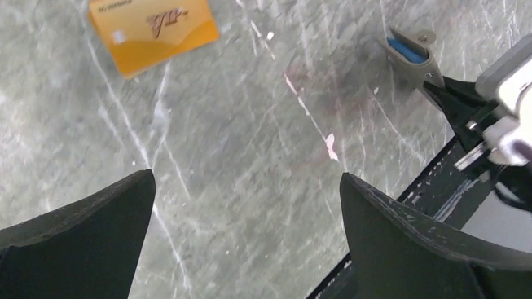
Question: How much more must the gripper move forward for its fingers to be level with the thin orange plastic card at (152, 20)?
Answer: Approximately 16.0 centimetres.

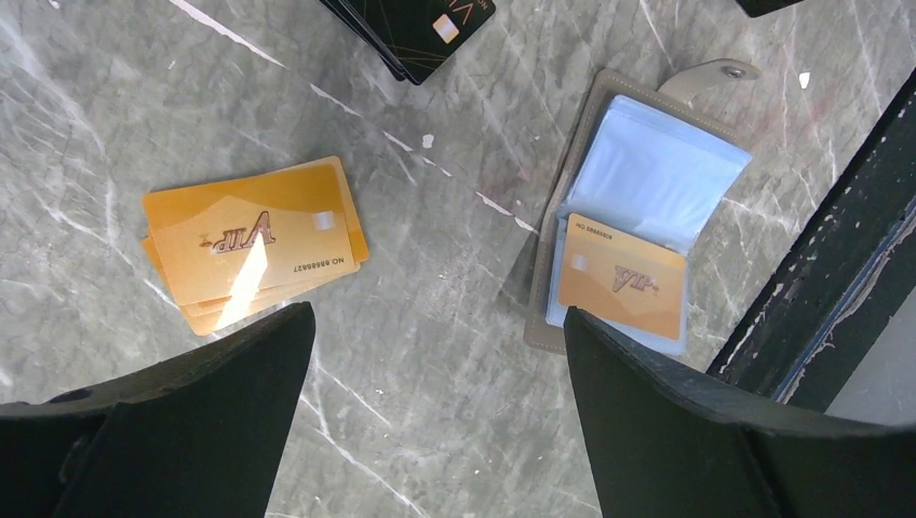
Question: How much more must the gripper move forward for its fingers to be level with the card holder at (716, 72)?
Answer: Approximately 17.9 centimetres.

